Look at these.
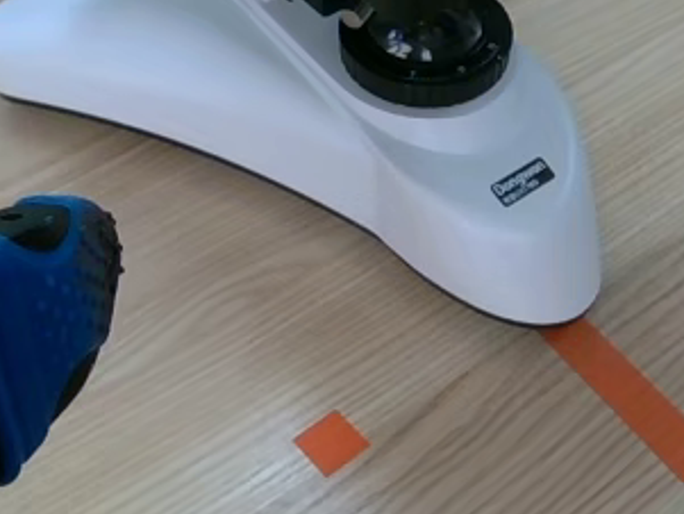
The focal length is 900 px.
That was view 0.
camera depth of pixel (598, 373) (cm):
33.4
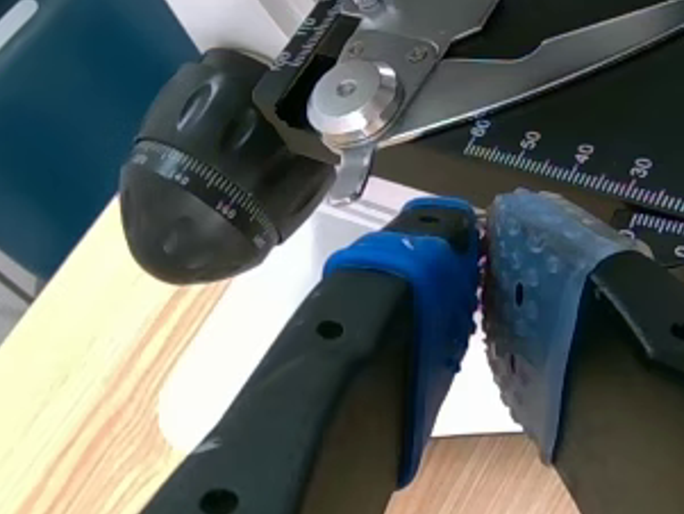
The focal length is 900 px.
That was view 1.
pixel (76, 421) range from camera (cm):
39.6
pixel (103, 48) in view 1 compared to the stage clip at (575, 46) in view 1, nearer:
stage clip at (575, 46) in view 1
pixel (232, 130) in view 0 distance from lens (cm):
36.6
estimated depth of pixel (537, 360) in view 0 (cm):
34.0
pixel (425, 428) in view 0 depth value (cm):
32.5
